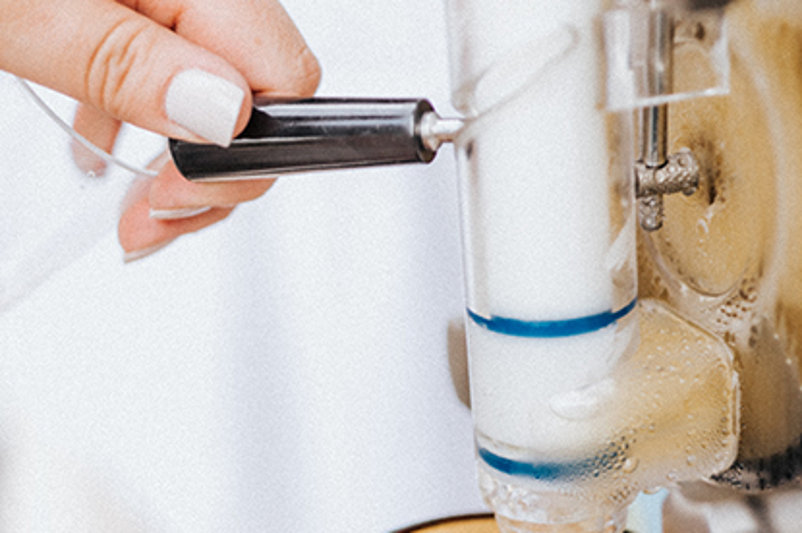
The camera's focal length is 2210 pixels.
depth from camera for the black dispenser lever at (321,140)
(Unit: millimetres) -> Close to 436 mm.
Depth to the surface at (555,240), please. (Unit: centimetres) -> 39.3 cm.
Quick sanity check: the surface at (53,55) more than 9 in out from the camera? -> yep
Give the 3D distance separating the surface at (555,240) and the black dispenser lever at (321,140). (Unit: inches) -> My estimate is 2.7 in.
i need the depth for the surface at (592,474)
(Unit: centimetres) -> Roughly 41.2 cm from the viewpoint.
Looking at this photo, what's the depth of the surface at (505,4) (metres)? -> It's 0.382 m away.
